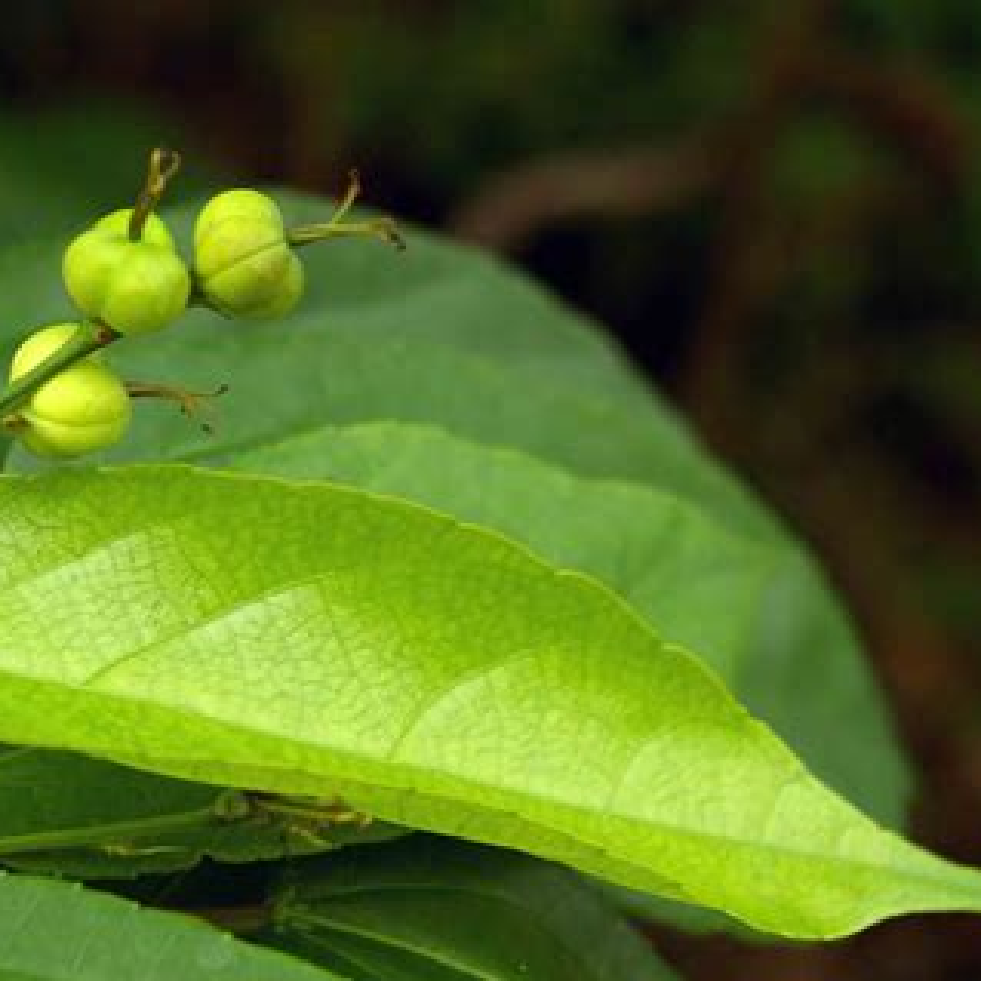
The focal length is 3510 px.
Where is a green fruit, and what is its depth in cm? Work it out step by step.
Position in the image: (69, 401)
Edges: (38, 333), (93, 450)
Apparent size = √((93 - 38)² + (450 - 333)²) = 129 px
True size ≈ 1.0 cm
Depth = focal length × true size / apparent size = 3510 × 1.0 / 129 = 27.2 cm
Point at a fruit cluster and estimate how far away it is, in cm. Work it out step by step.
Position in the image: (152, 302)
Edges: (19, 416), (272, 201)
Apparent size = √((272 - 19)² + (416 - 201)²) = 332 px
True size ≈ 2.6 cm
Depth = focal length × true size / apparent size = 3510 × 2.6 / 332 = 27.5 cm
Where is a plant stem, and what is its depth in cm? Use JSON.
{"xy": [47, 841], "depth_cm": 28.5}
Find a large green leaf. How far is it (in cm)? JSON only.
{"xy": [336, 681], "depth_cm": 27.1}
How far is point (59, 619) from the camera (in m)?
0.272
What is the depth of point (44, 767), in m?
0.290
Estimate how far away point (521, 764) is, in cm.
27.2
